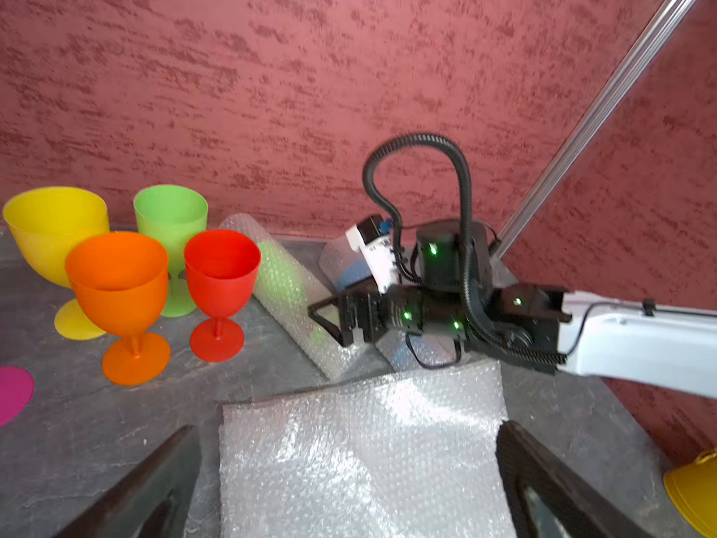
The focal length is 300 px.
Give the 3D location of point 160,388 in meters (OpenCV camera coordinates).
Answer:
(-0.253, 0.143, 0.377)

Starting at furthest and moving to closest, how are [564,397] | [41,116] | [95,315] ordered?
[564,397]
[41,116]
[95,315]

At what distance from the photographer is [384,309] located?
1.242 ft

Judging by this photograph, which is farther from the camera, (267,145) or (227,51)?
(267,145)

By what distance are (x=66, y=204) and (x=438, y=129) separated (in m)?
0.625

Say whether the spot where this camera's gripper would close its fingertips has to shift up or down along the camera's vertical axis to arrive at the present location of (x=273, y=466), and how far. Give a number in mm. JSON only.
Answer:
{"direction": "down", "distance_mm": 157}

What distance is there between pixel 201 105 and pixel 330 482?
0.542 metres

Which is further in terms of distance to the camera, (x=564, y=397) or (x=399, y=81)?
(x=564, y=397)

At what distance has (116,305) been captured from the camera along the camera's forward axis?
27.6 centimetres

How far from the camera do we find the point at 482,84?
604 millimetres

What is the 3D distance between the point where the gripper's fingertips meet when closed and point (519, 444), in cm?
4.9

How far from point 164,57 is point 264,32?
0.484 ft

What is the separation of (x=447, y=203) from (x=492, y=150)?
0.150m

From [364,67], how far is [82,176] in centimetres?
50.8

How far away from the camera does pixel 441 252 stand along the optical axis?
0.314m

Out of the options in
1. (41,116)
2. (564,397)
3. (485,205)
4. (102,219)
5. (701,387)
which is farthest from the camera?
(485,205)

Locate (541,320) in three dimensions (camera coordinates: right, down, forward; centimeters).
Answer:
(16.8, 4.5, 28.5)

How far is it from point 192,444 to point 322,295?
1.287ft

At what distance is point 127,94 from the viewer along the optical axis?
0.438 metres

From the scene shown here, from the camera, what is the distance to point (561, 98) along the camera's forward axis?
693 millimetres

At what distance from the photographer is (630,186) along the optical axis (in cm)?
69.5

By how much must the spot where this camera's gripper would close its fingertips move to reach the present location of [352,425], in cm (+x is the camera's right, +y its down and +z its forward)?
(-0.6, 14.5, 30.8)

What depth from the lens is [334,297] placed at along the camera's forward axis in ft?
1.234

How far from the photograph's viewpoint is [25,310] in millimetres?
384

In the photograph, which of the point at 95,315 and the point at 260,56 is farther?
the point at 260,56

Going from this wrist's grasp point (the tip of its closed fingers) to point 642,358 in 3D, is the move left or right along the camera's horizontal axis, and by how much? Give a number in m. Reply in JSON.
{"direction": "right", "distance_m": 0.228}

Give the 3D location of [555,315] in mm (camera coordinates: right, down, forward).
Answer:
(179, 40, 281)
